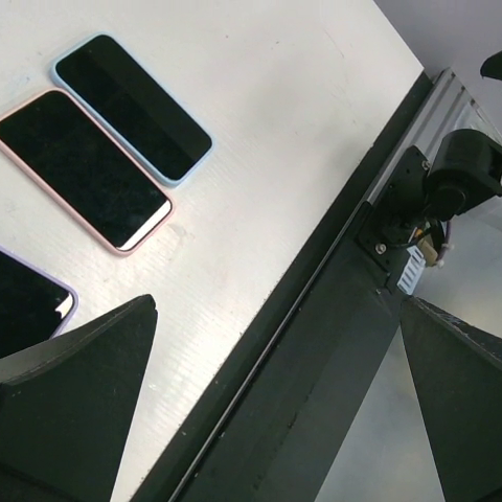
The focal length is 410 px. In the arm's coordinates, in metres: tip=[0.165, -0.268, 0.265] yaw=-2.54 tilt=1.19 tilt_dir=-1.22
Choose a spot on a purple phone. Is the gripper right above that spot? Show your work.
Purple phone: pixel (5, 307)
Going straight down, the gripper lands at: (128, 334)
Error right in the picture ≈ -0.093 m
Error up in the picture ≈ 0.017 m
Picture right, in the arm's axes = (cos(yaw), sin(yaw)) = (cos(-2.54), sin(-2.54)) = (-0.824, -0.566)
Picture up, in the arm's axes = (-sin(yaw), cos(yaw)) = (0.566, -0.824)
Move = error right × picture right + error up × picture up = -0.093 × (-0.824, -0.566) + 0.017 × (0.566, -0.824) = (0.086, 0.039) m
Goal = tip + move = (0.165, -0.268) + (0.086, 0.039) = (0.251, -0.229) m
Length of the move = √(0.086² + 0.039²) = 0.094 m
Lined up (within 0.02 m)? 0.094 ≥ 0.02, so no
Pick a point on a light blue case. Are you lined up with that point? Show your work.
Light blue case: pixel (164, 180)
Going straight down, the gripper lands at: (128, 334)
Error right in the picture ≈ 0.019 m
Error up in the picture ≈ 0.146 m
Picture right, in the arm's axes = (cos(yaw), sin(yaw)) = (cos(-2.54), sin(-2.54)) = (-0.824, -0.566)
Picture up, in the arm's axes = (-sin(yaw), cos(yaw)) = (0.566, -0.824)
Move = error right × picture right + error up × picture up = 0.019 × (-0.824, -0.566) + 0.146 × (0.566, -0.824) = (0.067, -0.131) m
Goal = tip + move = (0.165, -0.268) + (0.067, -0.131) = (0.232, -0.399) m
Length of the move = √(0.067² + (-0.131)²) = 0.147 m
Lined up (within 0.02 m)? 0.147 ≥ 0.02, so no
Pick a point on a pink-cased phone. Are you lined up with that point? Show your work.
Pink-cased phone: pixel (168, 206)
Going straight down, the gripper lands at: (128, 334)
Error right in the picture ≈ 0.024 m
Error up in the picture ≈ 0.120 m
Picture right, in the arm's axes = (cos(yaw), sin(yaw)) = (cos(-2.54), sin(-2.54)) = (-0.824, -0.566)
Picture up, in the arm's axes = (-sin(yaw), cos(yaw)) = (0.566, -0.824)
Move = error right × picture right + error up × picture up = 0.024 × (-0.824, -0.566) + 0.120 × (0.566, -0.824) = (0.048, -0.112) m
Goal = tip + move = (0.165, -0.268) + (0.048, -0.112) = (0.213, -0.380) m
Length of the move = √(0.048² + (-0.112)²) = 0.122 m
Lined up (within 0.02 m)? 0.122 ≥ 0.02, so no
